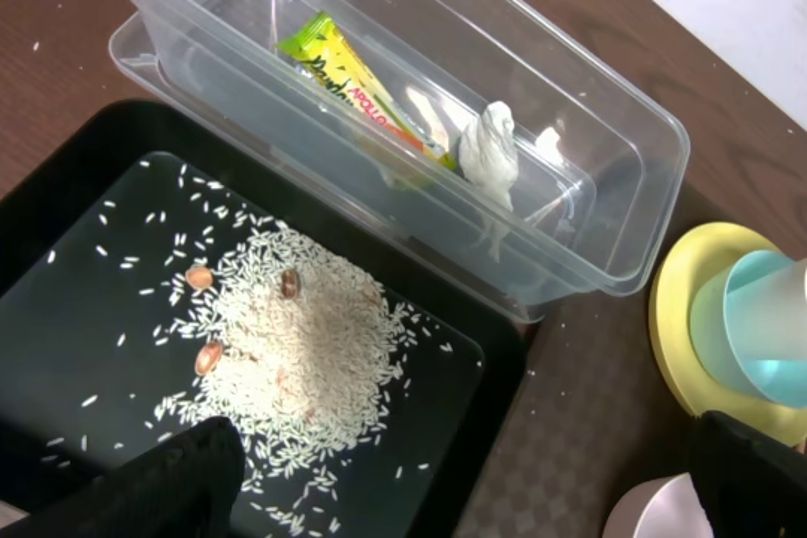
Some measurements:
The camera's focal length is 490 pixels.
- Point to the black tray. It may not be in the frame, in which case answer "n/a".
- (69, 224)
